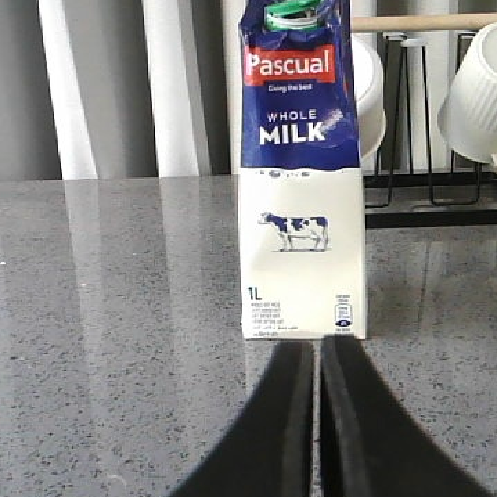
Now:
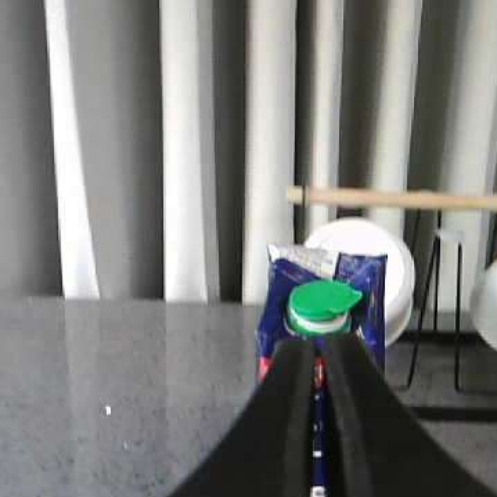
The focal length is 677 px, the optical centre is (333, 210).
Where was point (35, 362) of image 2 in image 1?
[41, 216]
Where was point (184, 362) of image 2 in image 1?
[181, 208]
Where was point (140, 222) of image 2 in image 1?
[129, 102]
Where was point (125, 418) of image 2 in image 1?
[129, 241]
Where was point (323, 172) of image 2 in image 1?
hidden
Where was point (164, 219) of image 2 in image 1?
[151, 95]
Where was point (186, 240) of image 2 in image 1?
[173, 112]
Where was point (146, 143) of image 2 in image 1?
[128, 24]
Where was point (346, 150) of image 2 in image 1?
hidden
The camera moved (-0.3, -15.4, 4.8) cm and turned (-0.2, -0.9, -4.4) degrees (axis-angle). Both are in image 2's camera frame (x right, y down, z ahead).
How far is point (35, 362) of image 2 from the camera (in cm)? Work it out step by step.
Same point in image 1: (41, 216)
Lens distortion: small
Corrected for the turn = (41, 216) rotated by (0.2, 0.9, 4.4) degrees = (54, 192)
Disparity in y = 192 - 362 = -170 px
Pixels from centre = 192 - 210 = -18 px
Depth = (focal length * move down - pixels from centre * move ahead) / disparity = (677 * (-15.4) - (-18) * 4.8) / (-170) = (-10425.8 - (-86.4)) / (-170) = -10339.4 / (-170) = 60.8 cm
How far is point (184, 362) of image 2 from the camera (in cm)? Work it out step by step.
Same point in image 1: (181, 208)
Lens distortion: small
Corrected for the turn = (181, 208) rotated by (0.2, 0.9, 4.4) degrees = (193, 194)
Disparity in y = 194 - 362 = -168 px
Pixels from centre = 194 - 210 = -16 px
Depth = (focal length * move down - pixels from centre * move ahead) / disparity = (677 * (-15.4) - (-16) * 4.8) / (-168) = (-10425.8 - (-76.8)) / (-168) = -10349 / (-168) = 61.6 cm
